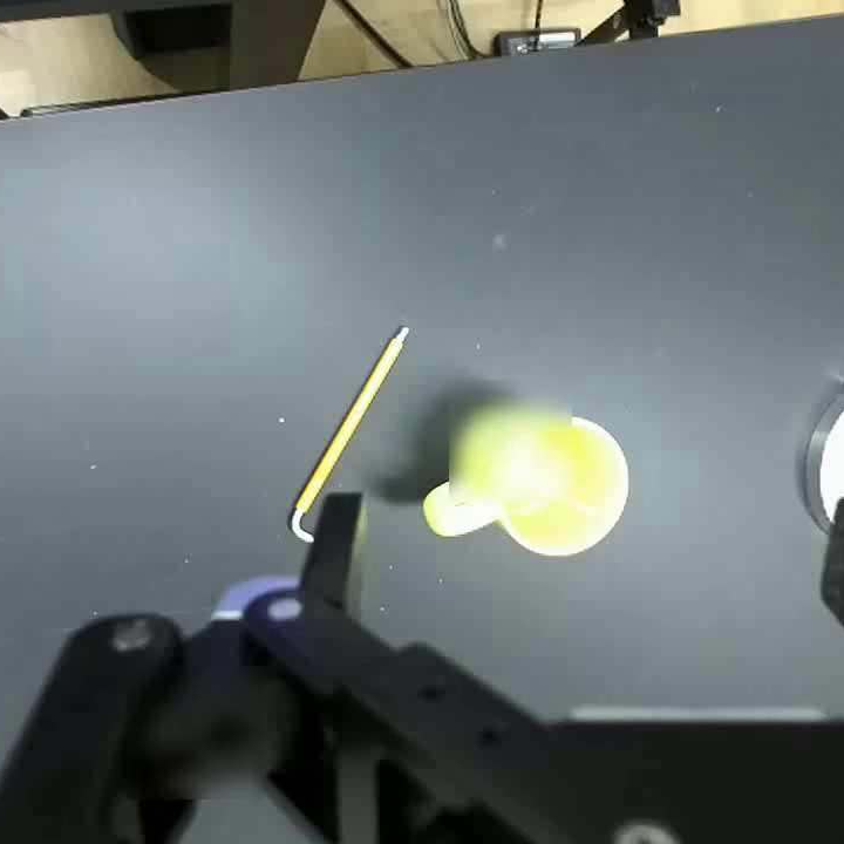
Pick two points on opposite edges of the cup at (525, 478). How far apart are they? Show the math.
Actual size ≈ 11.7 cm
Edge pixels: (452, 465), (626, 498)
Apparent size = √((626 − 452)² + (498 − 465)²) = 177 px
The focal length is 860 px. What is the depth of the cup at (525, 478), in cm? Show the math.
Depth = focal length × actual size / apparent size = 860 × 11.7 / 177 = 56.8 cm
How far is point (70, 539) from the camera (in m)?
0.548
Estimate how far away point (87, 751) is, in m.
0.088
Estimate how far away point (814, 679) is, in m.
0.709
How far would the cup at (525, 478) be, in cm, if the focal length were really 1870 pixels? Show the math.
Depth = focal length × actual size / apparent size = 1870 × 11.7 / 177 = 123.6 cm
